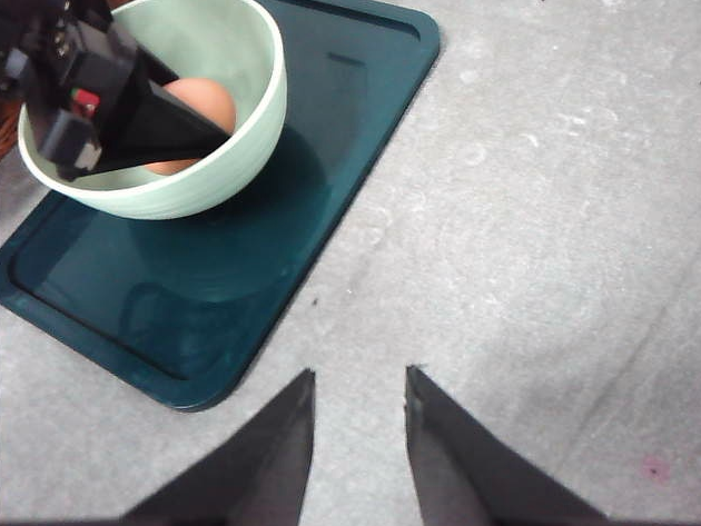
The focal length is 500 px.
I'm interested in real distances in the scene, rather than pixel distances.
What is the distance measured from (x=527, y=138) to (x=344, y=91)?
10.8cm

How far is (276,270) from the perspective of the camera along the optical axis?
252mm

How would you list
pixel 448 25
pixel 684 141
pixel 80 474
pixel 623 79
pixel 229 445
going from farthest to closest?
pixel 448 25
pixel 623 79
pixel 684 141
pixel 80 474
pixel 229 445

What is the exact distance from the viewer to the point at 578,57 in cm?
28.8

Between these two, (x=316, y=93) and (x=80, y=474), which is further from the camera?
(x=316, y=93)

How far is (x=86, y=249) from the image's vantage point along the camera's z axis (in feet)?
0.908

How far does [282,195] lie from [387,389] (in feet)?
0.388

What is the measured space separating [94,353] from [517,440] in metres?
0.197

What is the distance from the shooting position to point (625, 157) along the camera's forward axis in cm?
25.5

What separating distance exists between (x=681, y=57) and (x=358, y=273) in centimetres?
21.8

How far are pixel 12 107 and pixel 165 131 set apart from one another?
130 mm

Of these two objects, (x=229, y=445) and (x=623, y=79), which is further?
(x=623, y=79)

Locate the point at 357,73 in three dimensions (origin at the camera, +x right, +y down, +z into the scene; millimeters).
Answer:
(4, -113, 302)

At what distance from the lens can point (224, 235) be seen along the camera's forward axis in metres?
0.267

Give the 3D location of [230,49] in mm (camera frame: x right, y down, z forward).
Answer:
(-65, -116, 276)

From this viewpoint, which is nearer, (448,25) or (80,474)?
(80,474)

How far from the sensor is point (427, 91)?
294mm

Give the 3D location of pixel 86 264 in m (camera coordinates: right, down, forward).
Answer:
(-0.141, 0.001, 0.272)

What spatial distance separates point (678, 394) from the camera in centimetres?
20.4

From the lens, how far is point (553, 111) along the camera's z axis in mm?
274

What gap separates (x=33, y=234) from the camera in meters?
0.286

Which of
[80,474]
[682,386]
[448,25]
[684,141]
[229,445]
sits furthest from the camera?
[448,25]

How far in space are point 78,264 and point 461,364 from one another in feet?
0.675
